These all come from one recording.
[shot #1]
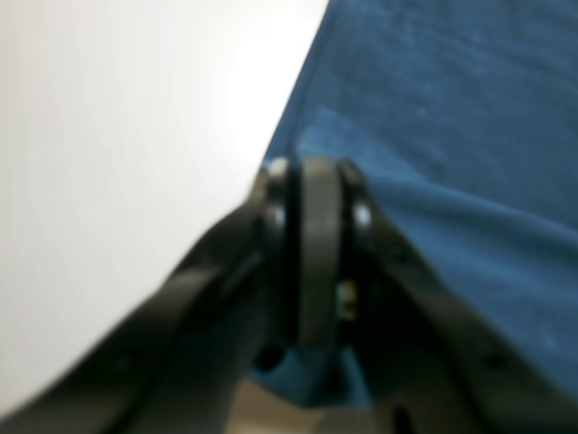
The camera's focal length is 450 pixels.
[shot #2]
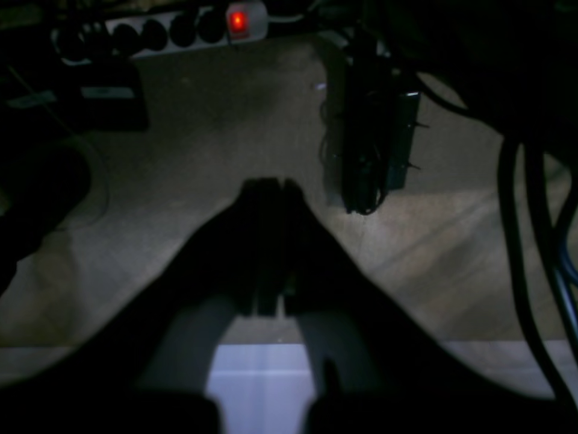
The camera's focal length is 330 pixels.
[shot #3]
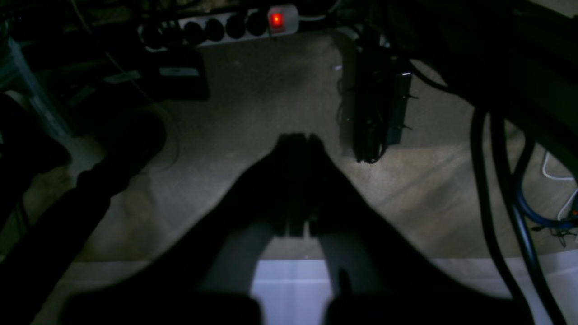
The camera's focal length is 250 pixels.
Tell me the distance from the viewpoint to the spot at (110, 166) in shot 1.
8.9 inches
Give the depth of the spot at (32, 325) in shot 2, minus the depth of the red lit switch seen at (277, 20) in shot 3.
22.0 inches
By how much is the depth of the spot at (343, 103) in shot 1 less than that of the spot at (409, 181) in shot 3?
23.0 inches
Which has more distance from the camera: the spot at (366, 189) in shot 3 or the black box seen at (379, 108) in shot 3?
the spot at (366, 189) in shot 3
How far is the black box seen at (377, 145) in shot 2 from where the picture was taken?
24.2 inches
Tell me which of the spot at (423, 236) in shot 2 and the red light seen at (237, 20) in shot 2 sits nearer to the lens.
the red light seen at (237, 20) in shot 2
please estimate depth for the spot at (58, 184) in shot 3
34.1 inches
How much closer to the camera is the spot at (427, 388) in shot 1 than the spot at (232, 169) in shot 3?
28.8 inches
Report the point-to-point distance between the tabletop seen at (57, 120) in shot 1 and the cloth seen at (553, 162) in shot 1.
10.2 inches
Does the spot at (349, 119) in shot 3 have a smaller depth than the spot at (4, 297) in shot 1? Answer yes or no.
no
